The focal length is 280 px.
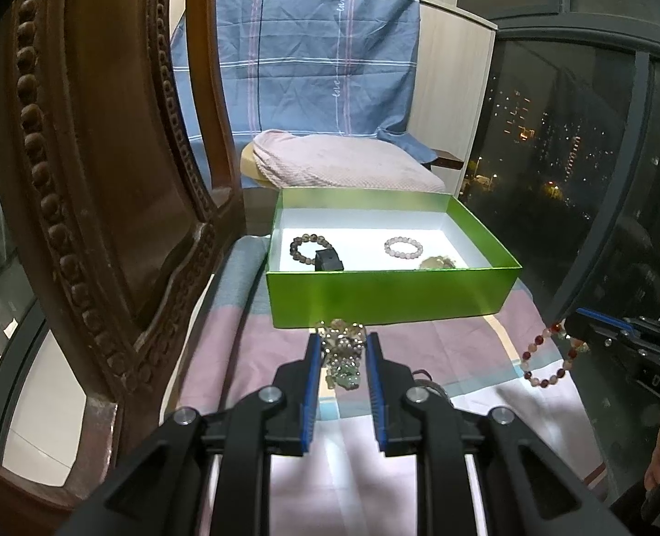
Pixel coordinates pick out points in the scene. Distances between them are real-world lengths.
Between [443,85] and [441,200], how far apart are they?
84.6cm

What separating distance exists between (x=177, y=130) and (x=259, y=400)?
0.211m

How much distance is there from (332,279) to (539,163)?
995 millimetres

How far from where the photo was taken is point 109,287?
113 millimetres

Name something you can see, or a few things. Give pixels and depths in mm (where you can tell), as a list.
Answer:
- pale pink bracelet [403,247]
- green box [388,294]: 261 mm
- dark bead bracelet [308,246]

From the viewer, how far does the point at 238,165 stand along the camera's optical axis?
13.14 inches

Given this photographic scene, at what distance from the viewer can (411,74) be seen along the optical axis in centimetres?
84.6

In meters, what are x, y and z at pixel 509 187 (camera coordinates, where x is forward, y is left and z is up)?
(0.941, -0.722, 0.329)

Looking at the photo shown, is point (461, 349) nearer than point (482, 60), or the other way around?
point (461, 349)

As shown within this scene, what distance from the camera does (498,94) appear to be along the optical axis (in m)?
0.898

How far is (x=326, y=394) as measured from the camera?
0.730 feet

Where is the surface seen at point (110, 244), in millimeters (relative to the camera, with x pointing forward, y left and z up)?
(118, 119, 13)

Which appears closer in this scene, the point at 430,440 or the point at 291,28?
the point at 430,440

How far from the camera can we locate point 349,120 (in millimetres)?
940

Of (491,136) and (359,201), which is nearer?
(359,201)

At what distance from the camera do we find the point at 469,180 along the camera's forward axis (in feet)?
3.888

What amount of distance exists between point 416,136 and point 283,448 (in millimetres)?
1208

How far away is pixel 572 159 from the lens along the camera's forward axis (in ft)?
1.986
